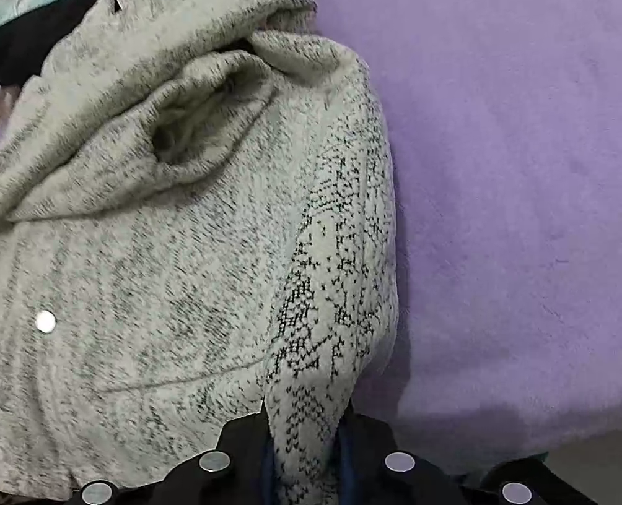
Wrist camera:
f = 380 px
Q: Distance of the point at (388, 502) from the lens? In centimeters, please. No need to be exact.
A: Approx. 6 centimeters
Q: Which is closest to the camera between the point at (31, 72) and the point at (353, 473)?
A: The point at (353, 473)
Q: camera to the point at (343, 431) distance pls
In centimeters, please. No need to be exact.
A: Approx. 8 centimeters
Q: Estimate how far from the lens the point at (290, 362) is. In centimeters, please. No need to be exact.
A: Approx. 9 centimeters
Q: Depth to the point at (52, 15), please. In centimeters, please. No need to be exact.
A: Approx. 60 centimeters
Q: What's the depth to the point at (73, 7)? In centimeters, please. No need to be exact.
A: Approx. 61 centimeters
